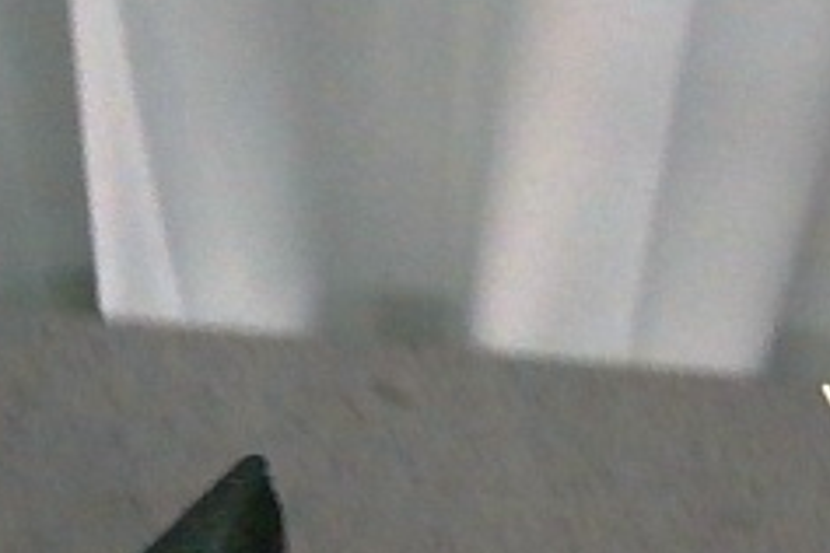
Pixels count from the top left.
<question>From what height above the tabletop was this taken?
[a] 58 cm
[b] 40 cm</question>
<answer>b</answer>
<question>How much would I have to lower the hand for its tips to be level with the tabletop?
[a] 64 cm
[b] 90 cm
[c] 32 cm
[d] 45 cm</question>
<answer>c</answer>
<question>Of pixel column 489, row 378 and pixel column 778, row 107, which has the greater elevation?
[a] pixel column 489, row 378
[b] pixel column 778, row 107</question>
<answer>b</answer>
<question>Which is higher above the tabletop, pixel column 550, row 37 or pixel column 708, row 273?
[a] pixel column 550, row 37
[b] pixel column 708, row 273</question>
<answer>a</answer>
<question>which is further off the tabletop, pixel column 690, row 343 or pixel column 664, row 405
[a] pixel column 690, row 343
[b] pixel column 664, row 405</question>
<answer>a</answer>
